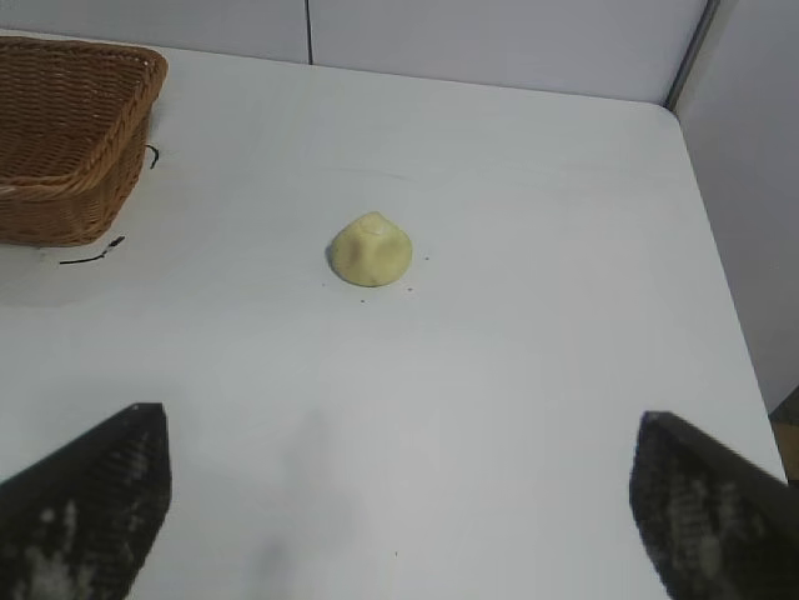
1. Estimate depth: the pastry. In cm, please. Reply in plain English.
45.7cm or so.
2. Planning a pinch grasp on the pastry: how wide is it, in cm? Reply in plain English.
Somewhere near 5.7cm.
3. At what distance from the camera does the basket appear, in cm? Reply in plain English.
The camera is 57.9cm from the basket.
